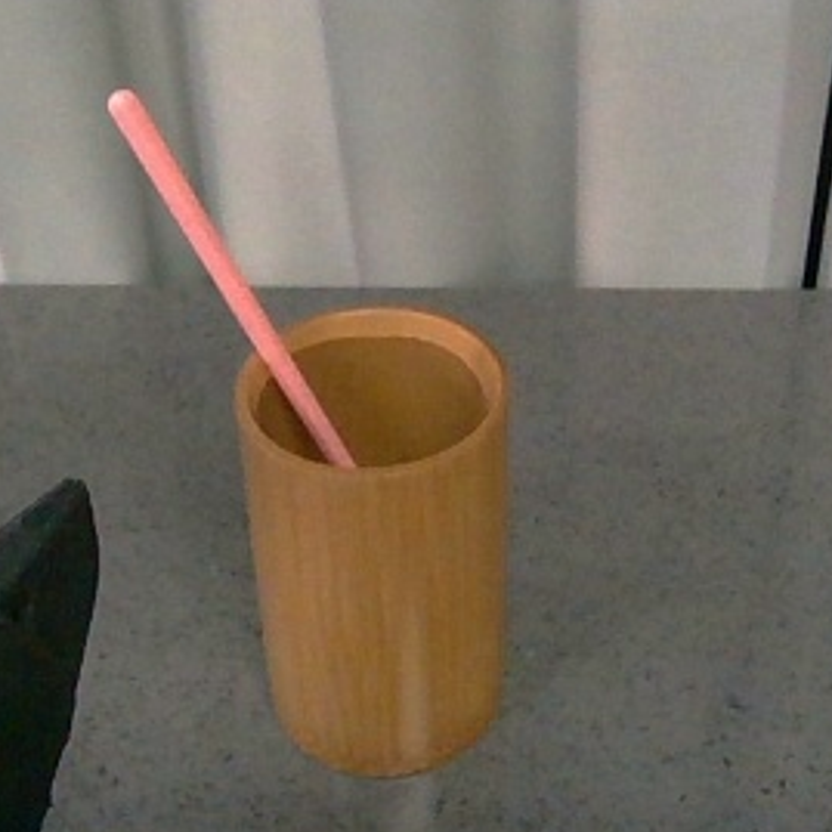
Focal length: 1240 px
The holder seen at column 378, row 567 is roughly 7.4 centimeters across.
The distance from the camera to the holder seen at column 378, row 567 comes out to 34.0 centimeters.
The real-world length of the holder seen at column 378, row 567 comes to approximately 14.6 centimeters.
